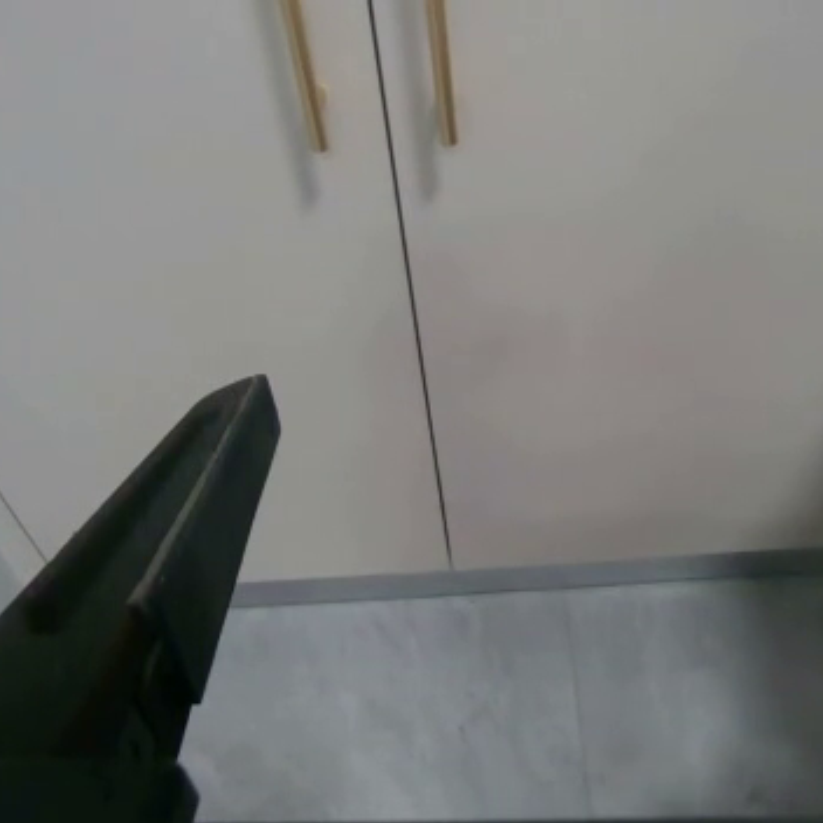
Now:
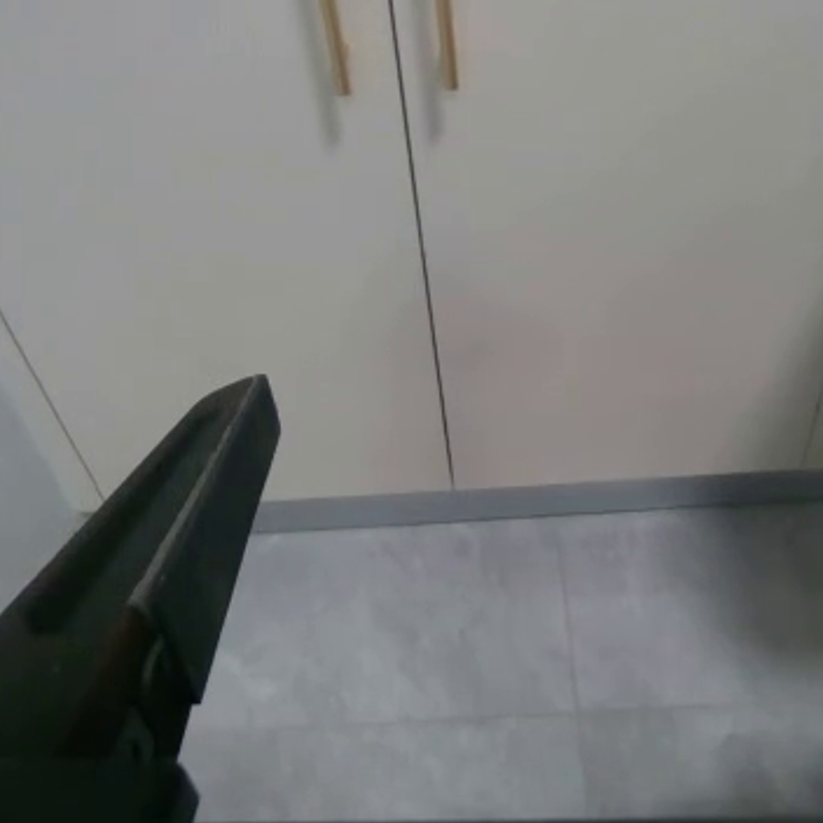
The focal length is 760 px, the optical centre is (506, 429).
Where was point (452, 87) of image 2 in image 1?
[449, 141]
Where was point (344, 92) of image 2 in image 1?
[320, 146]
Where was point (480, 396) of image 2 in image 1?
[482, 473]
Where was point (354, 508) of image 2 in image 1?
[341, 581]
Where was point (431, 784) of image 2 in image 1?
out of view
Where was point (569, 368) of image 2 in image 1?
[583, 444]
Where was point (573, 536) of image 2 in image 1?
[584, 611]
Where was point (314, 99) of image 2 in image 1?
[285, 153]
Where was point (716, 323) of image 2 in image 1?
[751, 396]
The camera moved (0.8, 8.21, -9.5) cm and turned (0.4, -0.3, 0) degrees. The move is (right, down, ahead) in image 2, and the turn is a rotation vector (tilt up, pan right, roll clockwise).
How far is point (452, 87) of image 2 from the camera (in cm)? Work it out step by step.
Same point in image 1: (449, 141)
Lens distortion: small
Without the rotation = (449, 141) rotated by (-0.4, 0.3, 0) degrees = (453, 147)
Disparity in y = 147 - 87 = 60 px
Pixels from centre = 147 - 429 = -282 px
Depth = (focal length * move down - pixels from centre * move ahead) / disparity = (760 * 8.21 - (-282) * (-9.5)) / 60 = (6239.6 - 2679) / 60 = 3560.6 / 60 = 59.3 cm
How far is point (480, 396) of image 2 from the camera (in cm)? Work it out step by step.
Same point in image 1: (482, 473)
Lens distortion: small
Without the rotation = (482, 473) rotated by (-0.4, 0.3, 0) degrees = (486, 478)
Disparity in y = 478 - 396 = 82 px
Pixels from centre = 478 - 429 = 49 px
Depth = (focal length * move down - pixels from centre * move ahead) / disparity = (760 * 8.21 - 49 * (-9.5)) / 82 = (6239.6 - (-465.5)) / 82 = 6705.1 / 82 = 81.8 cm
